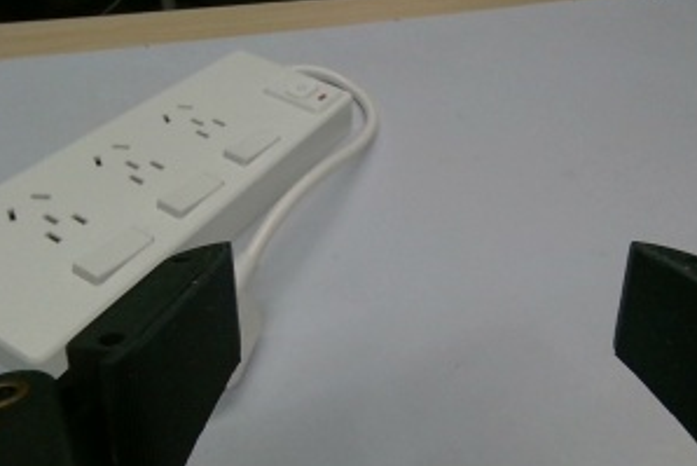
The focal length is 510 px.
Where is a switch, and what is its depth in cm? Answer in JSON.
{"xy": [108, 258], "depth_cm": 19.8}
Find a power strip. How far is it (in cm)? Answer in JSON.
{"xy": [17, 268], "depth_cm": 19.3}
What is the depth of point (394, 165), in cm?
30.3
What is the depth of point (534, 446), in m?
0.198
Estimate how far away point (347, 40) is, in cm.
39.7
